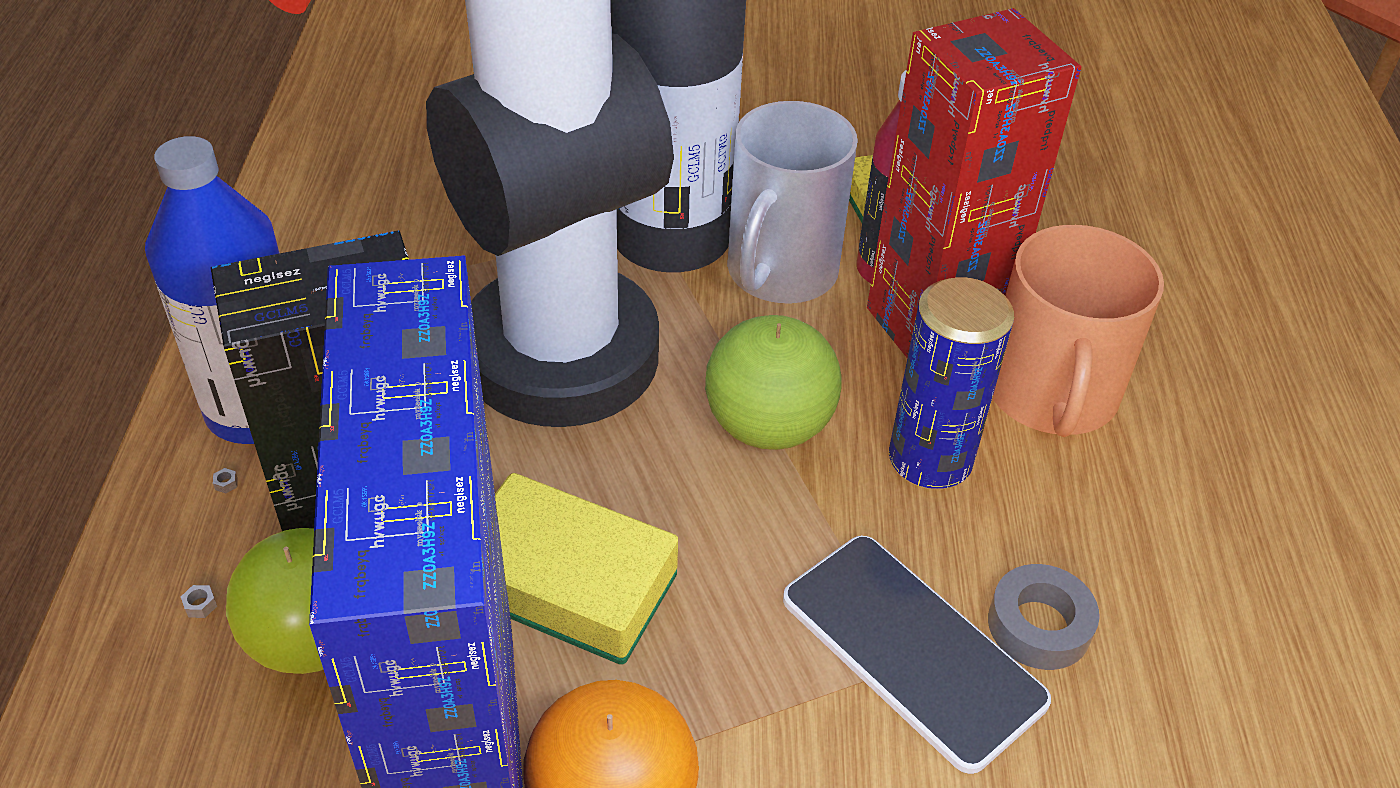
The nut located at 223,476 lies at roughly 81.0cm from the camera.
The distance of the sponge located at 581,567 from the surface at 285,656 is about 15.9cm.
The z-distance from the camera to the surface at 518,606 is 73.4cm.
The surface at 918,542 lies at roughly 79.6cm from the camera.
Relative to the camera, the surface at 285,656 sits at a depth of 68.1cm.
When the sponge located at 581,567 and the surface at 634,714 are compared by camera distance, the farther is the sponge located at 581,567.
